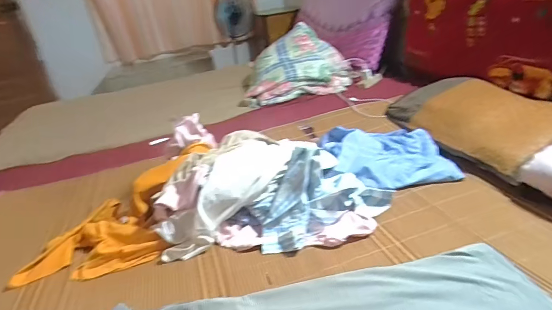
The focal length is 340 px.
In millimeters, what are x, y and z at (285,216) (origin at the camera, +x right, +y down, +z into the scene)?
(20, 133, 749)

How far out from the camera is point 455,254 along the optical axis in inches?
24.88

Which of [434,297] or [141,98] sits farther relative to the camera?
[141,98]

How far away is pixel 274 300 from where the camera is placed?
598mm

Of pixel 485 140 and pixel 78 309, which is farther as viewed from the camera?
pixel 485 140

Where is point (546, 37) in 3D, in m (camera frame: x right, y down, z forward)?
(0.816, -0.353, 1.035)

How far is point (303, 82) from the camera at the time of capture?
1571 millimetres

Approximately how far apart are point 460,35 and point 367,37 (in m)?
0.512

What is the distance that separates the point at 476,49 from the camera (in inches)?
47.49

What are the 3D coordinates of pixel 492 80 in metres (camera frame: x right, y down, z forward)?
(0.754, -0.260, 1.195)

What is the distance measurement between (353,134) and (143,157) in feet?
2.632

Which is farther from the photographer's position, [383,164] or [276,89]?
[276,89]

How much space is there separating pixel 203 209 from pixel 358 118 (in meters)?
0.768

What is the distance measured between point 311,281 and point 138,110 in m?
1.285

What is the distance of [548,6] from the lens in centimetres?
99.8

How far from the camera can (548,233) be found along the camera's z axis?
654 millimetres

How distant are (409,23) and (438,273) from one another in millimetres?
1209

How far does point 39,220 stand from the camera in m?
0.952

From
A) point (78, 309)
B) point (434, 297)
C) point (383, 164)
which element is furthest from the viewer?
point (383, 164)

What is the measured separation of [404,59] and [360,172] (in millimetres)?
925

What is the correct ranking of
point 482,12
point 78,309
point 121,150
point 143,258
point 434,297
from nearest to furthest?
point 434,297 < point 78,309 < point 143,258 < point 482,12 < point 121,150

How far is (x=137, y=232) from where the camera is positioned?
0.780 meters

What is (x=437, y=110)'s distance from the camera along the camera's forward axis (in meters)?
1.077
